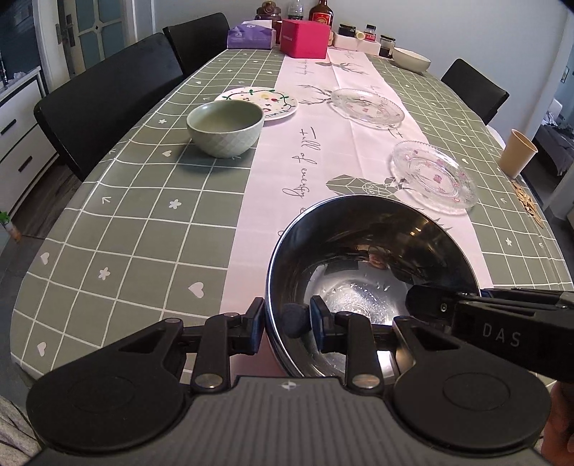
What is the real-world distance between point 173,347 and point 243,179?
25.5 centimetres

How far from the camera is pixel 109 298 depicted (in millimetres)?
201

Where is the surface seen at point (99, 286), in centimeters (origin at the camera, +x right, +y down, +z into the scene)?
(-17.9, 4.5, 20.5)

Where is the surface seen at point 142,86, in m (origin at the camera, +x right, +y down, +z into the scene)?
(-0.298, -0.313, 0.423)

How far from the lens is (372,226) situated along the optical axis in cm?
18.3

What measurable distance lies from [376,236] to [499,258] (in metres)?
0.233

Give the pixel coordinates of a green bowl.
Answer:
(225,128)

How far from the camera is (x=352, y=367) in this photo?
66 mm

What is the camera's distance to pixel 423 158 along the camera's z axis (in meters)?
0.381

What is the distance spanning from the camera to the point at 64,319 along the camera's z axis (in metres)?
0.178

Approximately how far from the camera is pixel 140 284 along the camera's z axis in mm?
214

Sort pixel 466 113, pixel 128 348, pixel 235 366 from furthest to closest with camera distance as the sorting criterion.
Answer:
pixel 466 113, pixel 235 366, pixel 128 348

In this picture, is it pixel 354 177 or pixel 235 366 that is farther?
pixel 354 177

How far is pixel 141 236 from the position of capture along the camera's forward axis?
245mm

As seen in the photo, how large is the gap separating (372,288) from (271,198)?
154 mm

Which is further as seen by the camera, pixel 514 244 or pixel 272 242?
pixel 514 244

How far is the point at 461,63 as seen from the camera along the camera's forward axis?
0.708 m

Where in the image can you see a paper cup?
(518, 153)

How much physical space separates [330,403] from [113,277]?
23.8cm
